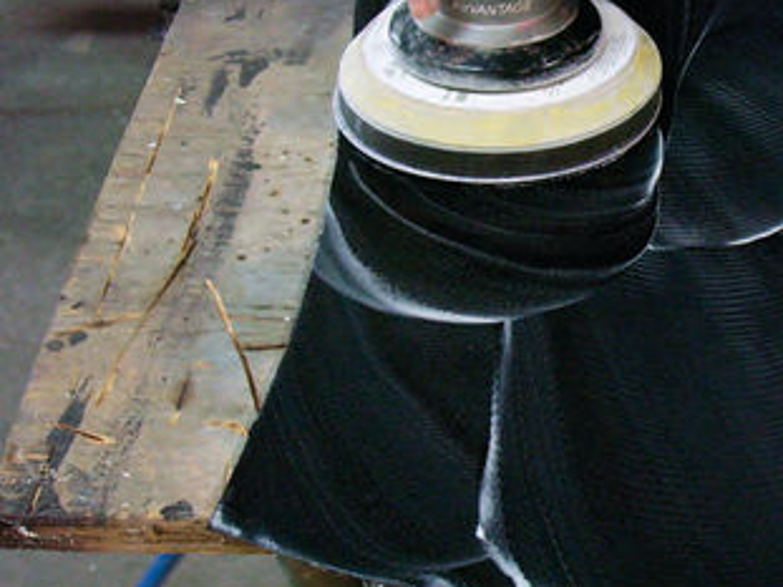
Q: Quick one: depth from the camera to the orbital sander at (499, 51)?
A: 82.3 centimeters.
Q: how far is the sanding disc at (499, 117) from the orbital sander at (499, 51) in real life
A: 3.7 centimeters.
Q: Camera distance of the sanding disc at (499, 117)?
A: 80.4 centimeters.
